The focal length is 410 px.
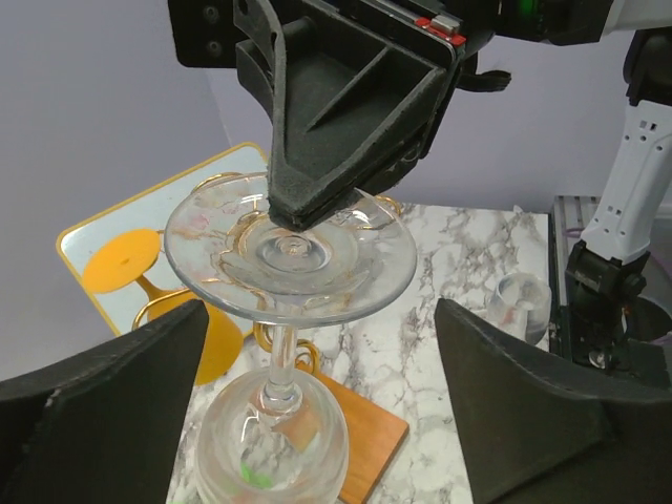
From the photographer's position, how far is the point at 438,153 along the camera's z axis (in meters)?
0.865

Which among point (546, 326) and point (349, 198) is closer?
point (349, 198)

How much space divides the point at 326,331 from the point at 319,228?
0.567m

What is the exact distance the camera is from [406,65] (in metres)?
0.149

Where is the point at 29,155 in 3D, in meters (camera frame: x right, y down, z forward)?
(-0.442, -0.144, 0.580)

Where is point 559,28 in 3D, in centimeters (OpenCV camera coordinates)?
(12.4, -12.9, 22.9)

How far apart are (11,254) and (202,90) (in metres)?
0.519

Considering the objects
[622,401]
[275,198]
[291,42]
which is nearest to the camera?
[622,401]

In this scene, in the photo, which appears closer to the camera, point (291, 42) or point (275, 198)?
point (275, 198)

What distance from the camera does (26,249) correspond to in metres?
0.591

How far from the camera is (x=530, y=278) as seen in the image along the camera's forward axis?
47.5 centimetres

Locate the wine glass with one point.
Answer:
(315, 278)

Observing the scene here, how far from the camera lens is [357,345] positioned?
0.656 metres

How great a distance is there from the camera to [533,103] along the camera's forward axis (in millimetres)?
738

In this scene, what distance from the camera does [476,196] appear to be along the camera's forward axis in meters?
0.907

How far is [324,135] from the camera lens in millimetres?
141

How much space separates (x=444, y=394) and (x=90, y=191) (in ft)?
2.116

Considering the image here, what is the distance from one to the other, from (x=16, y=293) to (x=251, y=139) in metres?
0.591
